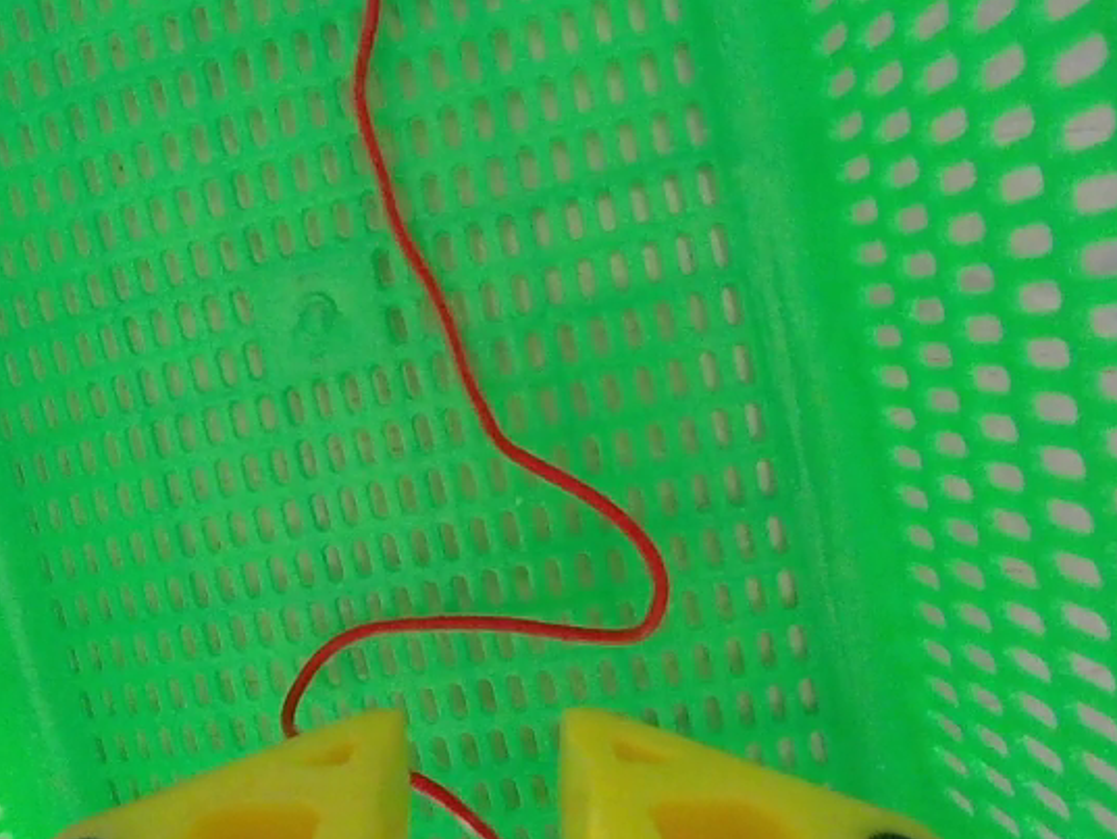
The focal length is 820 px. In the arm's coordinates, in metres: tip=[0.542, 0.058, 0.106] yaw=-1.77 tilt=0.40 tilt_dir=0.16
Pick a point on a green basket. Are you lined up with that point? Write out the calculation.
Green basket: pixel (776, 221)
Where the gripper would land: (536, 577)
Offset right in the picture ≈ 0.046 m
Offset up in the picture ≈ 0.070 m
Picture right, in the arm's axes = (cos(yaw), sin(yaw)) = (cos(-1.77), sin(-1.77)) = (-0.198, -0.980)
Picture up, in the arm's axes = (-sin(yaw), cos(yaw)) = (0.980, -0.198)
Move = offset right × picture right + offset up × picture up = 0.046 × (-0.198, -0.980) + 0.070 × (0.980, -0.198) = (0.059, -0.059) m
New position = tip + move = (0.542, 0.058) + (0.059, -0.059) = (0.601, -0.001) m
Length of the move = √(0.059² + (-0.059)²) = 0.083 m
Lined up (within 0.02 m)? 0.083 ≥ 0.02, so no
